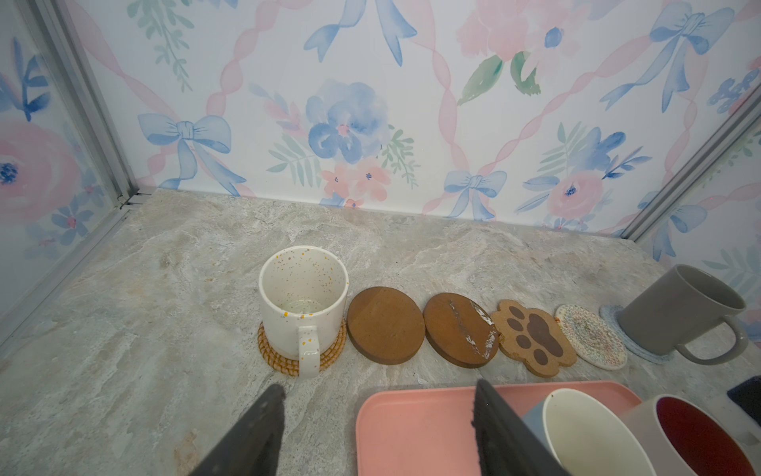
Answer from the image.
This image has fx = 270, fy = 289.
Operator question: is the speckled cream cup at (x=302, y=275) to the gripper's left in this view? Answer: yes
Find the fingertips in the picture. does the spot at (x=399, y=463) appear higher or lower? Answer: lower
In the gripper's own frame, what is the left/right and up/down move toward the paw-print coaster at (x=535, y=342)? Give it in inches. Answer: right by 9.2 inches and down by 8.3 inches
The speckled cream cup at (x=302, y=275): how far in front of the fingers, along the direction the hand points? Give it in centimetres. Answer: 21.1 centimetres
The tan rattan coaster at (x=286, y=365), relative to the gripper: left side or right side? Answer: left
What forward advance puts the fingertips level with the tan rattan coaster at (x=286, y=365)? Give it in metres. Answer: 0.147 metres
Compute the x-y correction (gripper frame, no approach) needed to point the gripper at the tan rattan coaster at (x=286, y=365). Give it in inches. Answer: left by 3.9 inches and down by 6.5 inches
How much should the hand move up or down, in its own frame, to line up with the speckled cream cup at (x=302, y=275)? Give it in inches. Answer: down by 3.6 inches
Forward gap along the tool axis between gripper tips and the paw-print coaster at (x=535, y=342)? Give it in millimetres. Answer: 222 millimetres
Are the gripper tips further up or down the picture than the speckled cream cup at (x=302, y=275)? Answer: down
